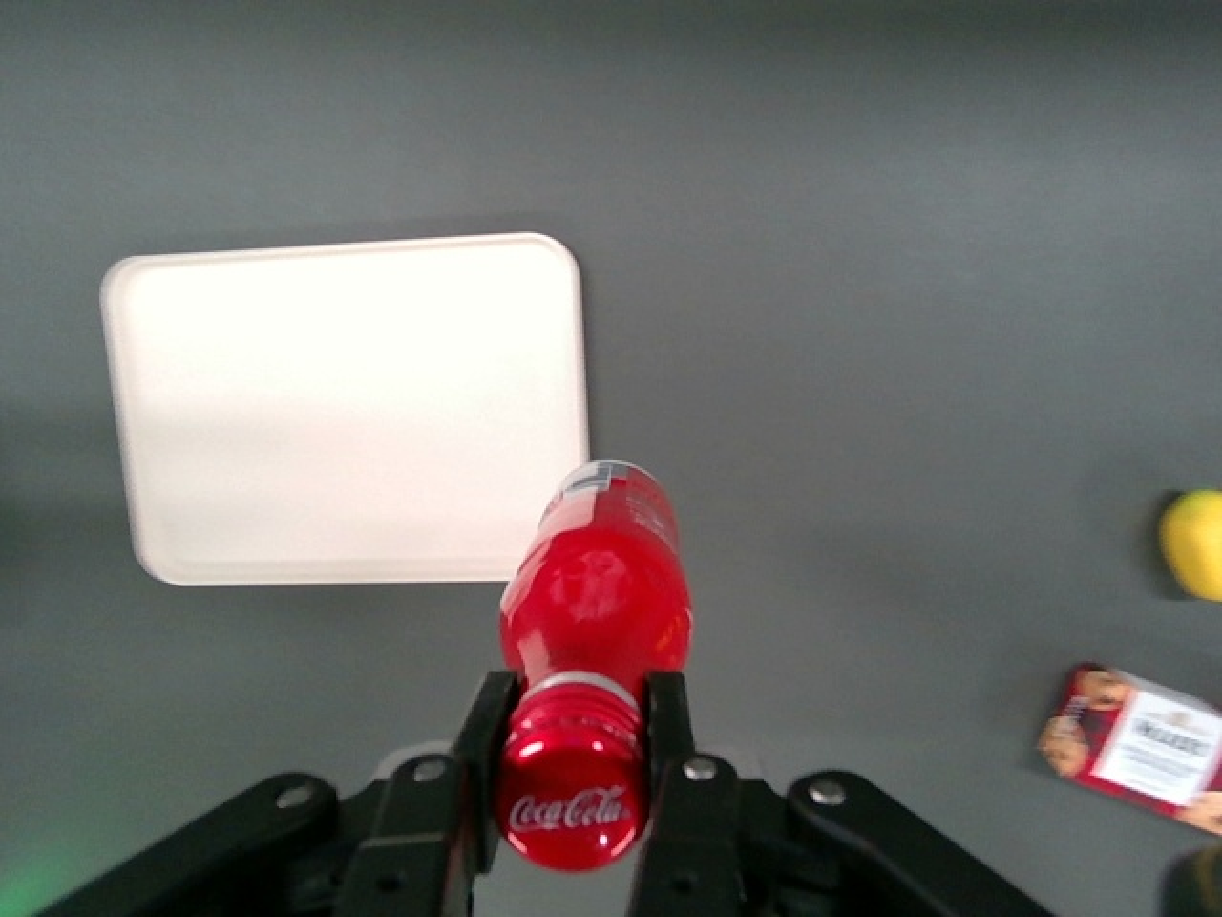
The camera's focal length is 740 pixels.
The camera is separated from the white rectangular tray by 22.6 inches.
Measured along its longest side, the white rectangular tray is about 14.9 inches.
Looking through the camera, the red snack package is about 20.8 inches away.
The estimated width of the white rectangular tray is 10.4 inches.
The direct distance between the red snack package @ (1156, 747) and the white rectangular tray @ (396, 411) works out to 24.3 inches.
